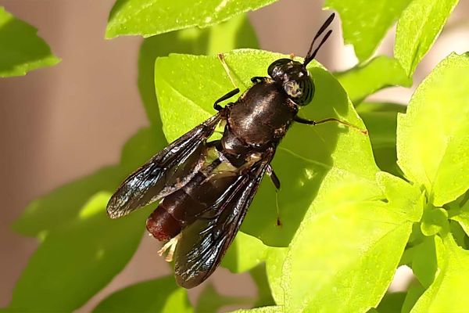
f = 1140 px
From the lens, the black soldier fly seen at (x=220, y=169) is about 8.7 cm away.
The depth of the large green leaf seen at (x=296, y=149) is 7.9 cm.
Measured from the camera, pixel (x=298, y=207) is 7.6 cm away.
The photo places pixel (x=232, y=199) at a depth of 8.3 cm.
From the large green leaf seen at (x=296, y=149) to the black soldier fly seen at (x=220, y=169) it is 1.0 cm.
